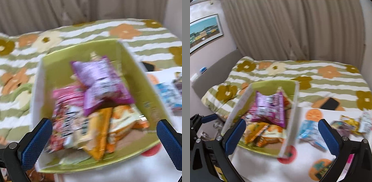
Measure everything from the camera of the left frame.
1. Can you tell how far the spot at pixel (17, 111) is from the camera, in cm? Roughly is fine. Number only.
59
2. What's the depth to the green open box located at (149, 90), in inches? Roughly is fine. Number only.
10
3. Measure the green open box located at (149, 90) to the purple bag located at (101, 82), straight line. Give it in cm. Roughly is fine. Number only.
11
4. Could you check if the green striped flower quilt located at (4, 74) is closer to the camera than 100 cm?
yes
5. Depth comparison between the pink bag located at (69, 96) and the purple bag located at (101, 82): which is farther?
pink bag
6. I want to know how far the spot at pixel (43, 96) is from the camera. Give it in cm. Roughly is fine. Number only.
30
